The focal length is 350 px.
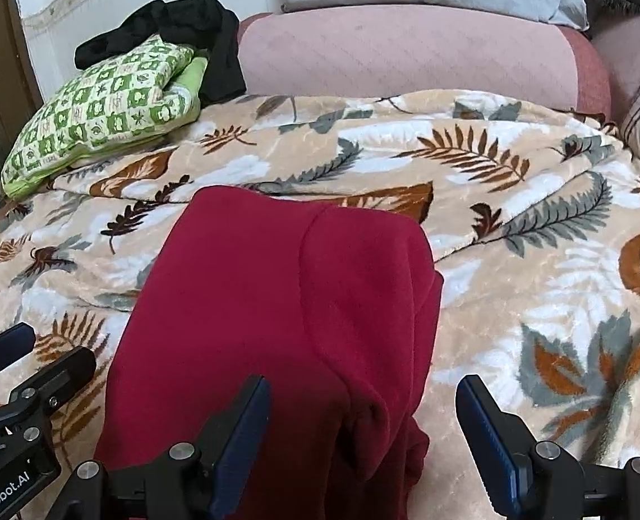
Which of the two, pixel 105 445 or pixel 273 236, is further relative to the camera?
pixel 273 236

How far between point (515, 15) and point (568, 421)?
2.284 ft

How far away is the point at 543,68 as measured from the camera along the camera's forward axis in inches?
17.41

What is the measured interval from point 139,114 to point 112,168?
0.105 m

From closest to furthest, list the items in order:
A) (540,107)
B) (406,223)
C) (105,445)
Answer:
(105,445) → (406,223) → (540,107)

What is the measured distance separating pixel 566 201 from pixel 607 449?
286mm

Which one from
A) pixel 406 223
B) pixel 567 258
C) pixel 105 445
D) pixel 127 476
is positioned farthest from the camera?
pixel 567 258

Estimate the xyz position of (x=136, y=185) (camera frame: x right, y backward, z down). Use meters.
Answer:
(-0.267, -0.446, -0.112)

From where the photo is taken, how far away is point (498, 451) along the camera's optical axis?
2.67 inches

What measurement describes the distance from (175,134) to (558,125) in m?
0.675

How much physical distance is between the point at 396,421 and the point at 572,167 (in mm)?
380

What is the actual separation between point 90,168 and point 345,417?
0.671 meters

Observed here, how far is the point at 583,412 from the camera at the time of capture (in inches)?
6.27

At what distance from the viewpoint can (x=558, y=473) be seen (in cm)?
5.3

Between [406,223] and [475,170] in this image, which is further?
[475,170]

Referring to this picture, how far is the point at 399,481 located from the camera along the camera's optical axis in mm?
126

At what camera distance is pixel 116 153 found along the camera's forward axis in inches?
21.96

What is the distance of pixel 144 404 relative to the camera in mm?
151

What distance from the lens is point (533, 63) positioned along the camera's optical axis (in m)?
0.446

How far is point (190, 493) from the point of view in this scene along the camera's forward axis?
0.202 ft

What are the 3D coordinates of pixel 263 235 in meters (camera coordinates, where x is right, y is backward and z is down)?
(-0.039, -0.236, -0.017)

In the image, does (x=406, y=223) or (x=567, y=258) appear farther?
(x=567, y=258)

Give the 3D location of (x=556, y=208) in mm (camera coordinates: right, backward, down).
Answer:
(251, -308, -62)
